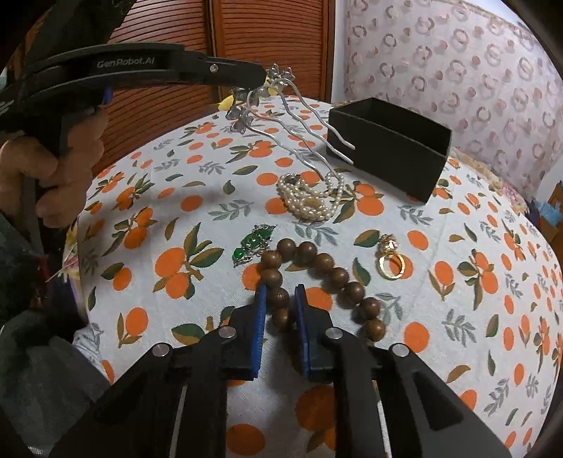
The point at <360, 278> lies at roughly 13.9 cm from the camera.
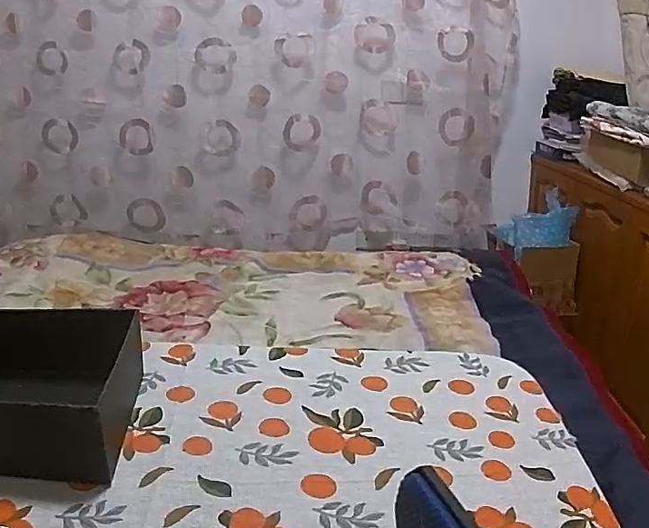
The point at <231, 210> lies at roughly 223.3 cm from the camera.
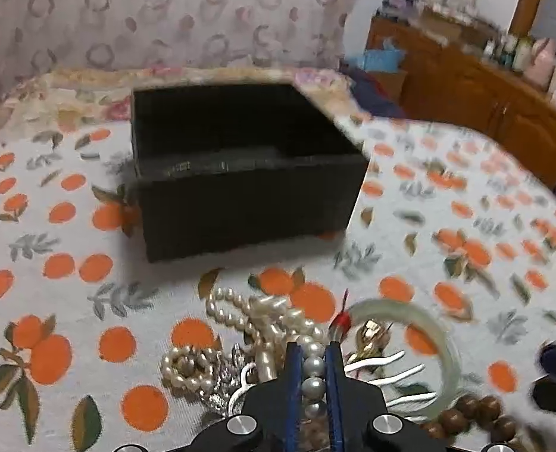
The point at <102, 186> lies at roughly 24.7 cm from the camera.
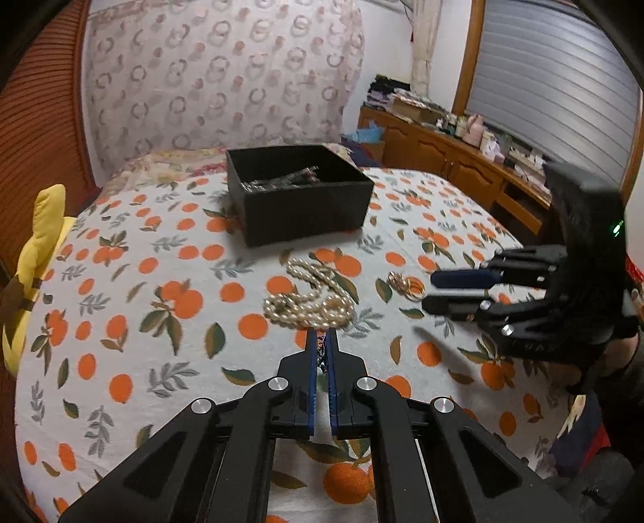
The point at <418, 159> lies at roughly 155.2 cm from the camera.
